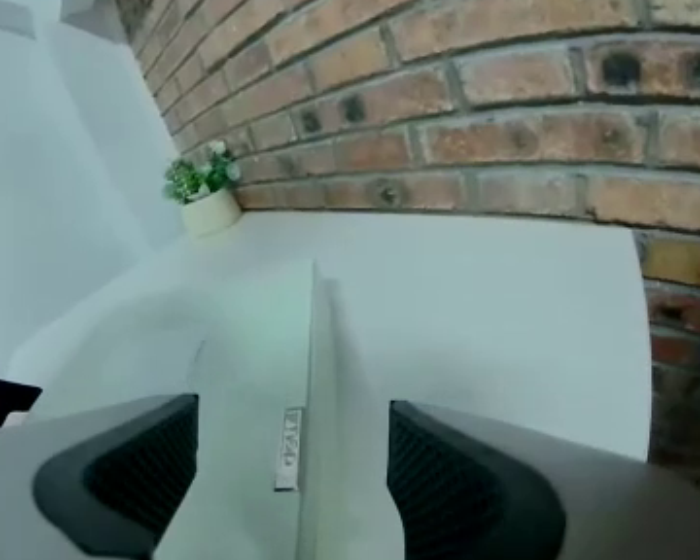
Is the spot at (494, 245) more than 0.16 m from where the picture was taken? Yes
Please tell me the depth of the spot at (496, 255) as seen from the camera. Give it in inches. 11.0 in
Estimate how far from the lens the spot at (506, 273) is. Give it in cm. 25.9 cm
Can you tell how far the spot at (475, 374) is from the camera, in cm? 19.5 cm
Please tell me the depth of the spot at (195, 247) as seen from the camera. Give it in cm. 53.9 cm
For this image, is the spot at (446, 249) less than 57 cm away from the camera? Yes
